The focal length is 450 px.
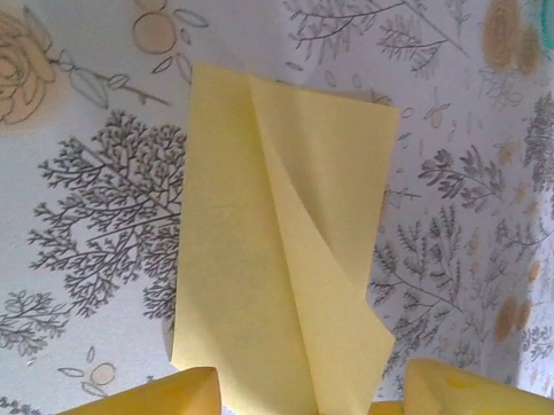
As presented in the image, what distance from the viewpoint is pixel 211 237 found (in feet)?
0.505

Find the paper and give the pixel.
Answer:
(278,255)

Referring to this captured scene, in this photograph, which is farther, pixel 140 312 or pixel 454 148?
pixel 454 148

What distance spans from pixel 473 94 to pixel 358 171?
0.102m

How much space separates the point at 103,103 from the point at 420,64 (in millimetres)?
148

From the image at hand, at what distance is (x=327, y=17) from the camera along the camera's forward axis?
0.551 feet

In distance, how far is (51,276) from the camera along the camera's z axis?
0.124 metres

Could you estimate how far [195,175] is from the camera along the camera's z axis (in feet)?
0.478

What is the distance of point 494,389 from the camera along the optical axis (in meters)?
0.073

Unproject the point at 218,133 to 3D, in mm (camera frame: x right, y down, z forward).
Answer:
(-19, -24, 148)

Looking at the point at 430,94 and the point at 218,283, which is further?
the point at 430,94

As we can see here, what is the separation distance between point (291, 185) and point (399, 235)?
0.279 ft

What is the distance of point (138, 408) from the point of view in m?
0.073

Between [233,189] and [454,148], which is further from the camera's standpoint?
[454,148]

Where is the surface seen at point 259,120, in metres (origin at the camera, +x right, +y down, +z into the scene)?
(-0.006, -0.030, 0.157)

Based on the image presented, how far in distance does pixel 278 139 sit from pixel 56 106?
0.073 m

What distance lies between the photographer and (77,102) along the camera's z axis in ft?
0.393

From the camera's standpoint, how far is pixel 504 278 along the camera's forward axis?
32.6 centimetres
